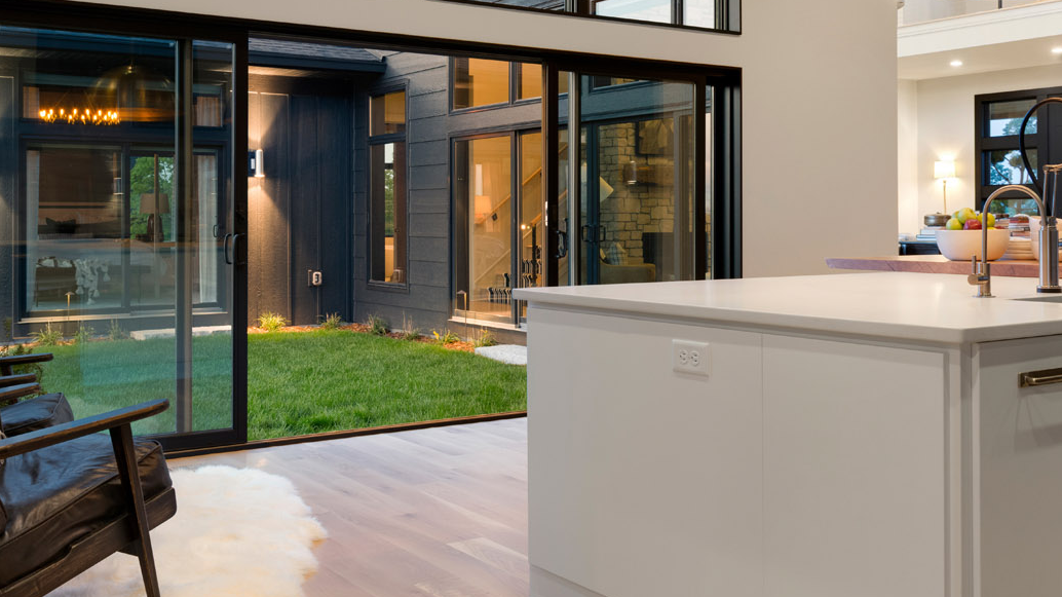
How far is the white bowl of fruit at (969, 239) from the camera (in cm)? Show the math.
Endpoints: (935, 235), (1009, 235)
Real size ≈ 26.2 cm
Apparent size = 1009 − 935 = 74 px
Focal length ≈ 1050 px
Distance = focal length × real size / apparent size = 1050 × 26.2 / 74 = 371.8 cm
